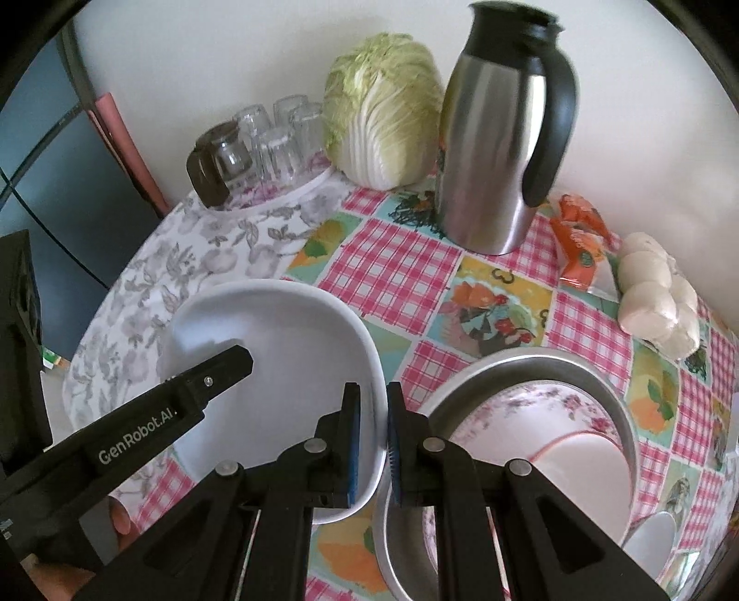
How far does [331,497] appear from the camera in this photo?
63mm

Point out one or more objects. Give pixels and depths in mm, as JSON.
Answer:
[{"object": "orange packet", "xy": [582, 241], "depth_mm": 248}, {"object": "white squarish bowl", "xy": [277, 342], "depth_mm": 143}, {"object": "napa cabbage", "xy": [384, 111], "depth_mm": 230}, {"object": "metal basin", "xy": [531, 365], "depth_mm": 184}, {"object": "floral plate", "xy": [522, 407], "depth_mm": 188}, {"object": "white dish", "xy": [582, 467], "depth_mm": 161}]

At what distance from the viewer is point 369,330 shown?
275 mm

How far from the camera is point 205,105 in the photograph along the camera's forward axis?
19.40 inches

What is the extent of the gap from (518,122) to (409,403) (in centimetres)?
26.2

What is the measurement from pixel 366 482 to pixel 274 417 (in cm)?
7.1

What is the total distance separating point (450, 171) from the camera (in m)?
0.248

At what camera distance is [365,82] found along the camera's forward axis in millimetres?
204

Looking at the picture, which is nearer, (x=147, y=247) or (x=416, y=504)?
(x=416, y=504)

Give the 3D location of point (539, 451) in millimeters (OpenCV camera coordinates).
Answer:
(137, 107, 178)

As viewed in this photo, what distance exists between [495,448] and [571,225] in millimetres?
274

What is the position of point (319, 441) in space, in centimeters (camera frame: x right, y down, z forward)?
(-1.5, 3.7, 7.8)

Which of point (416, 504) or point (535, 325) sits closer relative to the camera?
point (416, 504)

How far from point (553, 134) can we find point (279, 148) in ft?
1.076

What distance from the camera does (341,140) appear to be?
28.3cm

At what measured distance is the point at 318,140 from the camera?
14.18 inches

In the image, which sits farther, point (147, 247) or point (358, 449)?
point (147, 247)

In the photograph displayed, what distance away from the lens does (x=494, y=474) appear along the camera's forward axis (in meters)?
0.068
